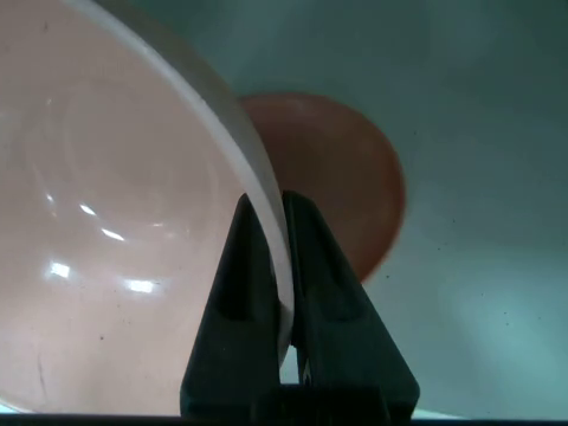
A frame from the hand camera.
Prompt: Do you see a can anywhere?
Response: No

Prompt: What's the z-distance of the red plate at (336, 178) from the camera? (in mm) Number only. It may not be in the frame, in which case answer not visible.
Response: 266

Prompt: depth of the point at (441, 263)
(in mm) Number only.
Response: 248

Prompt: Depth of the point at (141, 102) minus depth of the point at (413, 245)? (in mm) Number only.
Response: -137

